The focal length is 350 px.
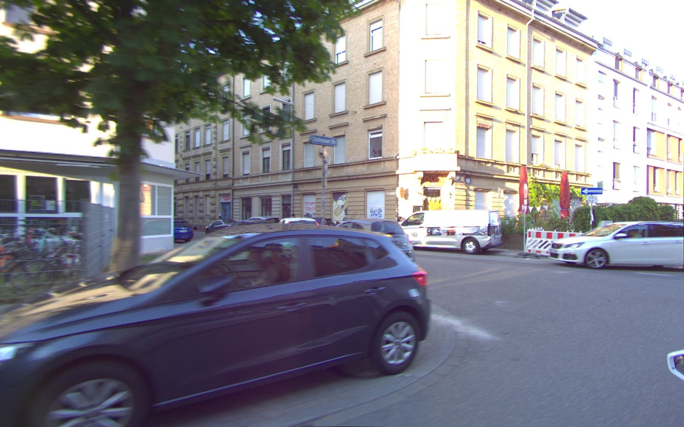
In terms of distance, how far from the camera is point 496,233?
15.5m

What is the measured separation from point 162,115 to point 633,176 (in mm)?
42310

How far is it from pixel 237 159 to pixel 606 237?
2872cm

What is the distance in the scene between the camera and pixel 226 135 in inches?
1331

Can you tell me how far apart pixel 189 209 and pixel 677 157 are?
54111mm

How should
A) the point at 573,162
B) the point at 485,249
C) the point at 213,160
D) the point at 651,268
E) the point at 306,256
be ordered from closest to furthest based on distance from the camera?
the point at 306,256
the point at 651,268
the point at 485,249
the point at 573,162
the point at 213,160

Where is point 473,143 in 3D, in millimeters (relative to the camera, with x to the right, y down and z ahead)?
(8071, -4376, 22008)

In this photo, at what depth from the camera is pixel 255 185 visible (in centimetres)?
3076

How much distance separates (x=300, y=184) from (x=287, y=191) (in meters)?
1.67

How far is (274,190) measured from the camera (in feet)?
95.7

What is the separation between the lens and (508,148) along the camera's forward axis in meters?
24.1

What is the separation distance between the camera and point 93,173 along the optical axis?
1208cm

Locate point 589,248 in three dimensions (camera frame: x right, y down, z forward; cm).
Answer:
(753, 97, 1080)

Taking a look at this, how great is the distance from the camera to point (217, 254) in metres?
2.75

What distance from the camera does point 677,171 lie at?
39.1 m

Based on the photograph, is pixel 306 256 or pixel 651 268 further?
pixel 651 268

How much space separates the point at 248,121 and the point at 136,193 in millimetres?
1714

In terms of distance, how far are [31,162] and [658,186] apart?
49657mm

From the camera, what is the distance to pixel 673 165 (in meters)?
38.6

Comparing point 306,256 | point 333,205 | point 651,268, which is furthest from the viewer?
point 333,205

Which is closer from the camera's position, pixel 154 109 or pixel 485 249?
pixel 154 109

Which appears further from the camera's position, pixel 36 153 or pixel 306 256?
pixel 36 153

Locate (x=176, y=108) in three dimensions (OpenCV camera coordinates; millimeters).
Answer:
(-2088, -1283, 4359)
